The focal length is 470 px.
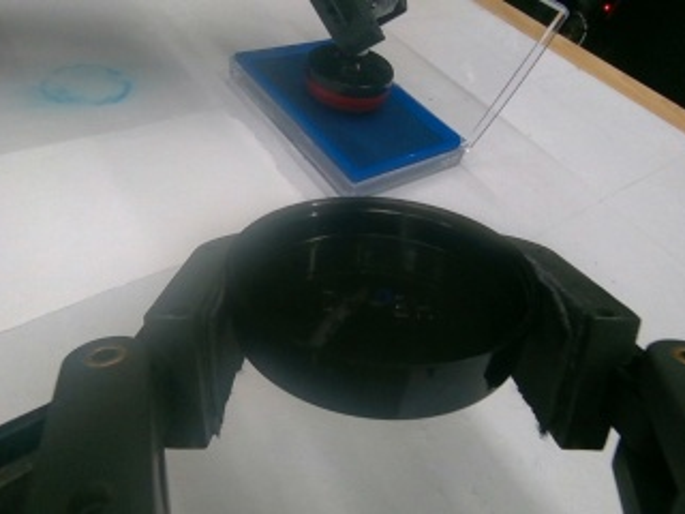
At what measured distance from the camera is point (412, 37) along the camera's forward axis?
0.398 metres

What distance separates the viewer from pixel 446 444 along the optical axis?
17.2 cm

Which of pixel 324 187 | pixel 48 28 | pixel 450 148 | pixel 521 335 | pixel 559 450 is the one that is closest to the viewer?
pixel 521 335

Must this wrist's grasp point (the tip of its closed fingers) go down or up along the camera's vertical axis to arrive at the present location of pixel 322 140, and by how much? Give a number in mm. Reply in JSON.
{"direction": "up", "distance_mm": 71}

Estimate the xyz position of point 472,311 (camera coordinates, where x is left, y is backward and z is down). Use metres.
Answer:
(-0.029, -0.103, 0.012)

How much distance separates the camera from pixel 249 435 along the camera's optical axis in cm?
16.1

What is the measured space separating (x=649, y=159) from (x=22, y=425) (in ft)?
1.296

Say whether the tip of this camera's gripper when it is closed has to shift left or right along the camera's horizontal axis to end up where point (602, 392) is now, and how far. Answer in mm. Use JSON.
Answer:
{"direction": "right", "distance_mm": 36}

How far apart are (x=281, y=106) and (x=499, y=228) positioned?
14.3 centimetres

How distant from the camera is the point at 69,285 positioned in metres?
0.185

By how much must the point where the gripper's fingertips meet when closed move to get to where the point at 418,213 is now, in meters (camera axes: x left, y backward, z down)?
(-0.015, -0.015, -0.018)

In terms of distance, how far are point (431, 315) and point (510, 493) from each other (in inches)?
3.97

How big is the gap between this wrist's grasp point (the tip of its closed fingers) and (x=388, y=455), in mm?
84

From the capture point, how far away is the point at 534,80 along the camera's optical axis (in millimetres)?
388

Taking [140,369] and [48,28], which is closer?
[140,369]

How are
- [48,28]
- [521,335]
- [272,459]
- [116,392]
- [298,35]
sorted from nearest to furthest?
[116,392] < [521,335] < [272,459] < [48,28] < [298,35]

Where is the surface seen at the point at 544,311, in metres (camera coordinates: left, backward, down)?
(-0.037, -0.085, 0.010)

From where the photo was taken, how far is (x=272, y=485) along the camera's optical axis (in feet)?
0.499

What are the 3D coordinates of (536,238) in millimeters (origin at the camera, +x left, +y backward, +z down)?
(-106, -258, -10)

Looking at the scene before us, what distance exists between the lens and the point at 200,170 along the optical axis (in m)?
0.243

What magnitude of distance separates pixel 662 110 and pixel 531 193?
0.861ft

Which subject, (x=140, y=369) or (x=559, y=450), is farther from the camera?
(x=559, y=450)

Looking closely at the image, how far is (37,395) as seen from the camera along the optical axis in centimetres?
15.6

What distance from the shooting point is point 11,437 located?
2.44 inches

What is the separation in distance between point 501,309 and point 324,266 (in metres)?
0.047

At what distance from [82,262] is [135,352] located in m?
0.149
